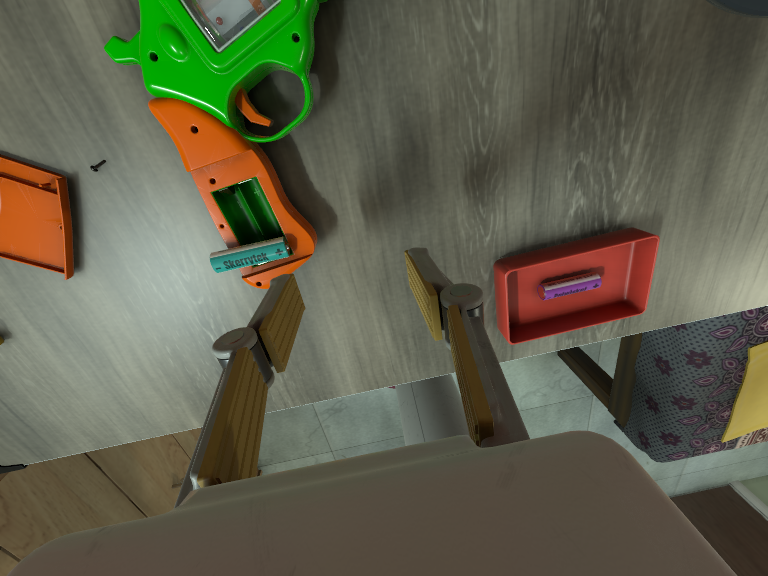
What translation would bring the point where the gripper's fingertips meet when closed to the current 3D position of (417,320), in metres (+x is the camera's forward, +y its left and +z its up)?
(0.119, -0.047, -0.027)

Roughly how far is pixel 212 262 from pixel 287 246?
0.049 m

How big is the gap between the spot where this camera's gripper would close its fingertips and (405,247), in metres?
0.100

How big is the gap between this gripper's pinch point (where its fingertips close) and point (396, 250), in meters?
0.097

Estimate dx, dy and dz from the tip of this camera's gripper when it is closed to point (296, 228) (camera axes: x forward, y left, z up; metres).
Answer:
(0.046, 0.044, 0.044)

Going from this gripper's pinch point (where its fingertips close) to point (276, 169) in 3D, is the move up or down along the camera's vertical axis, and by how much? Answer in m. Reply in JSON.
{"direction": "up", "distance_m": 0.087}

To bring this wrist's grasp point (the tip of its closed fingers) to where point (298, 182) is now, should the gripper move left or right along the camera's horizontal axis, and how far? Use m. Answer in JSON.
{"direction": "left", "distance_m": 0.045}

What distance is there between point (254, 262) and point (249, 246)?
1.1 centimetres

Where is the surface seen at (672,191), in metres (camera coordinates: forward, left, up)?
(0.258, -0.236, 0.079)

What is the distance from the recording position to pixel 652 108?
0.750ft

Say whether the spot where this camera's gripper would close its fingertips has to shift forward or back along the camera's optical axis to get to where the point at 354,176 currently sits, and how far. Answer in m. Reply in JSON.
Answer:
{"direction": "forward", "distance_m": 0.058}

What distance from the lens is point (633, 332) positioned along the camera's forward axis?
322 mm

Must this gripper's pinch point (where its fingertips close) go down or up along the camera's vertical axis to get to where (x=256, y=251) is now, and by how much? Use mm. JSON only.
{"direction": "up", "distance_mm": 27}

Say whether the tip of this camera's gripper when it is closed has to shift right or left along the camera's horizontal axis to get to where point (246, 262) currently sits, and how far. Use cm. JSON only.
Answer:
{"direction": "left", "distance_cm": 7.6}

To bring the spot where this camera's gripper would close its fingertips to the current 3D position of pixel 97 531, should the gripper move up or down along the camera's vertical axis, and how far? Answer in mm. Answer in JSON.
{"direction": "down", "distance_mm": 35}

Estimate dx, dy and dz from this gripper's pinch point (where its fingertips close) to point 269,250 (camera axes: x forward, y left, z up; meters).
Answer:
(0.040, 0.060, 0.028)

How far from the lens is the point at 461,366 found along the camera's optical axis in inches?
3.69

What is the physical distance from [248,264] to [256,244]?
0.015 meters

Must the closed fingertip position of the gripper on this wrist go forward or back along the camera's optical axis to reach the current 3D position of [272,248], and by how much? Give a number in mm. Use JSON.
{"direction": "forward", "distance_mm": 40}

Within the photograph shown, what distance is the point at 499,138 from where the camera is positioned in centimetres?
22.8
